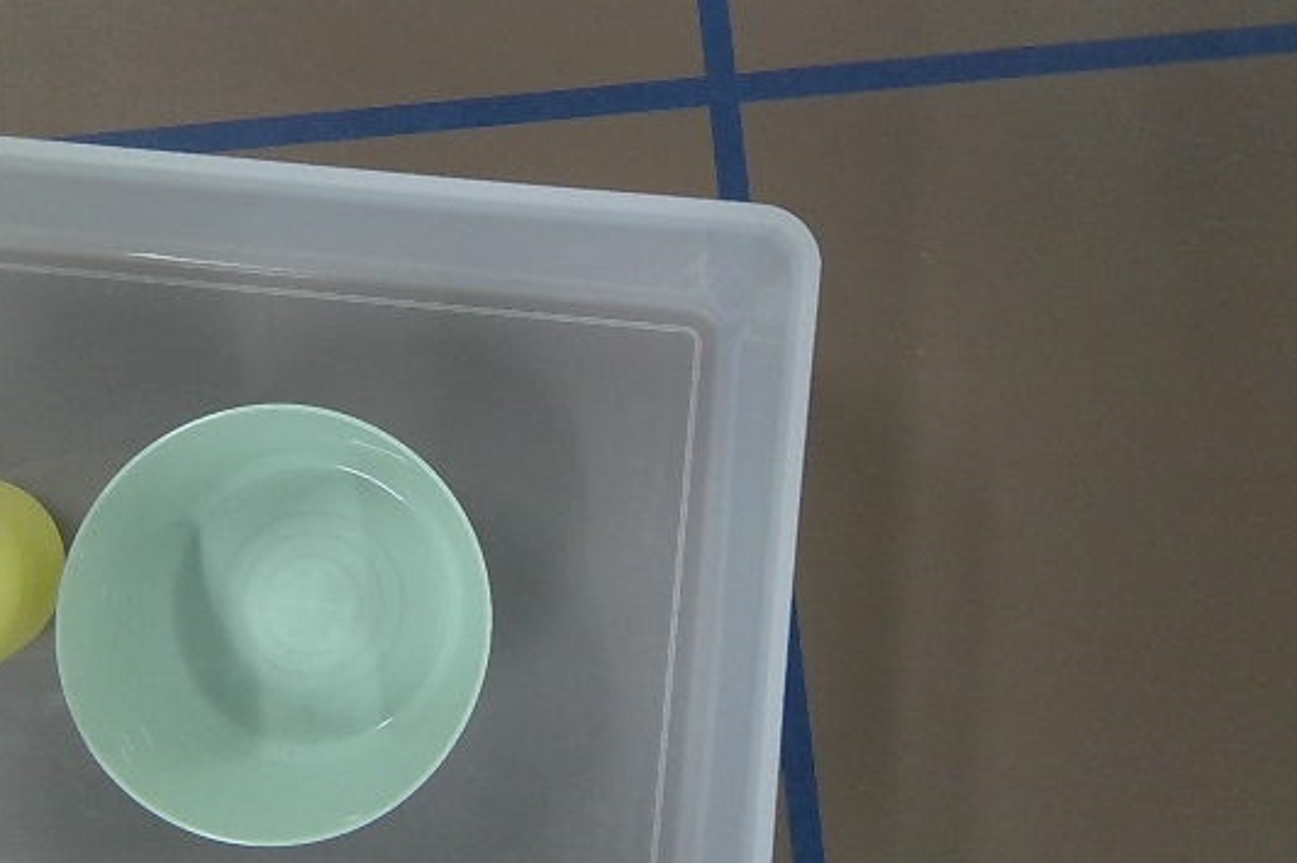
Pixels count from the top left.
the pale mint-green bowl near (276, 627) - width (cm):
12.0
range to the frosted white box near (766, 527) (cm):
27.3
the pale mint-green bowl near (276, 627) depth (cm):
35.8
